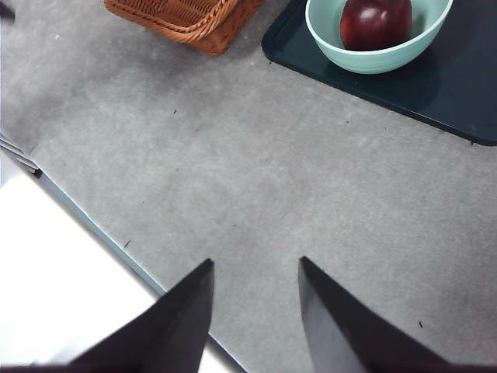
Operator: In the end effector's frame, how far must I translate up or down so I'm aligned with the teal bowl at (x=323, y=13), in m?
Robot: For the arm to point straight at the teal bowl at (x=323, y=13), its up/down shift in the gripper frame is 0.104 m up.
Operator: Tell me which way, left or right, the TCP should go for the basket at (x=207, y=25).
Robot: That's left.
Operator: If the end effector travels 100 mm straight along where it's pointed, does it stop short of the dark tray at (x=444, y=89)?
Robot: yes
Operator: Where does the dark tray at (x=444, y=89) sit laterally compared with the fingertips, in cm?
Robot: 16.6 cm to the right.
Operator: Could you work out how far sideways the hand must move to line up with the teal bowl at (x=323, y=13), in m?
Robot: Roughly 0.066 m to the right for the teal bowl at (x=323, y=13).
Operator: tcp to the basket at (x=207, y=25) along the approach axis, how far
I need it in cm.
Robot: Estimated 28.4 cm.
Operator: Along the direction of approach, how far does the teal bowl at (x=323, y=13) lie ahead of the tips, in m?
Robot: It's 0.270 m.
